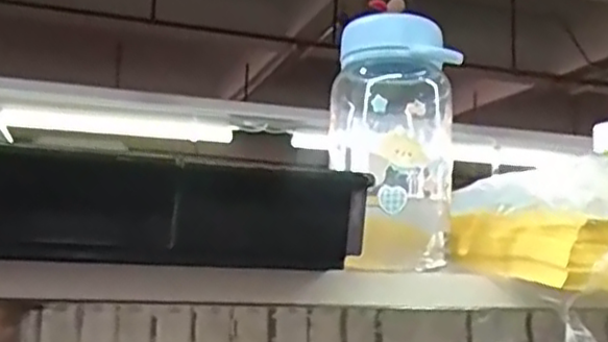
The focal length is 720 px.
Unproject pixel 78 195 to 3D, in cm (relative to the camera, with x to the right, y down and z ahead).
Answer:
(-10.0, 1.1, 32.3)

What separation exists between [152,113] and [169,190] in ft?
3.582

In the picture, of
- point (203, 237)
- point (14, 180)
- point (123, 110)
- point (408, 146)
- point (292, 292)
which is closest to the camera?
point (14, 180)

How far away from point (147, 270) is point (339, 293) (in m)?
0.104

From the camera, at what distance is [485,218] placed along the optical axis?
0.456 metres

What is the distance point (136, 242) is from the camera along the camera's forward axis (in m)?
0.332

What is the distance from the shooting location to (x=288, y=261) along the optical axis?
361 millimetres

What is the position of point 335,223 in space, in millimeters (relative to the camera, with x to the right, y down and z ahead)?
(15, 26, 356)

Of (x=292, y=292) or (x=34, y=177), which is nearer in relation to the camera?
(x=34, y=177)

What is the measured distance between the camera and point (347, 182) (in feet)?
1.154

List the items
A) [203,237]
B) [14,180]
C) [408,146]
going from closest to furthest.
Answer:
[14,180], [203,237], [408,146]

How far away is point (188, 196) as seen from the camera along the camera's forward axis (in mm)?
330

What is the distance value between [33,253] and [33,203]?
2.3cm

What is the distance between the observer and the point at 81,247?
32.5 centimetres

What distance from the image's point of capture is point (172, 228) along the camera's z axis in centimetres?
33.5

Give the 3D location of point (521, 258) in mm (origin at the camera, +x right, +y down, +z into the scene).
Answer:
(126, 50, 416)

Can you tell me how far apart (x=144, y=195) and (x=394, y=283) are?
150mm

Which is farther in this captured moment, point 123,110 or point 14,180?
point 123,110

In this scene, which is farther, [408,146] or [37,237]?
[408,146]

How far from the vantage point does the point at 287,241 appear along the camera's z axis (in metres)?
0.356

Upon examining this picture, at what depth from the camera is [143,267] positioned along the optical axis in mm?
345

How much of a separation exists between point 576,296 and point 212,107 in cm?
113.2
